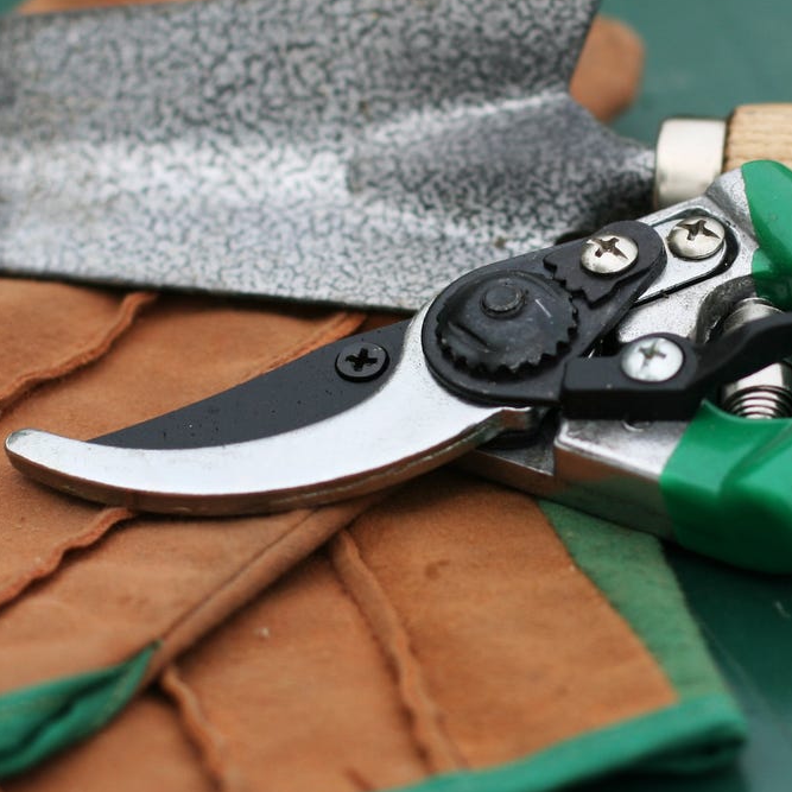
(1) Range to the metal spring?
Solution: It's 308 mm away.
(2) Measure how far the curved cutting blade seen at (280, 458) and the metal spring seen at (761, 403) are from each other.
Solution: It comes to 66 mm.
(3) Distance of the curved cutting blade seen at (280, 458) from the lens?
Solution: Around 301 mm.
(4) how far past the point at (291, 650) is the point at (14, 57), depth-wise
Solution: Looks like 87 mm.
(5) Who is nearer to the camera, the point at (616, 272) or the point at (493, 32)?
Solution: That's the point at (616, 272).
(6) The point at (291, 650) and the point at (14, 57): distance?
Solution: 135 mm or so.
(7) What is the true 3D distance from the point at (616, 272) to the point at (493, 32)?
Solution: It's about 67 mm.
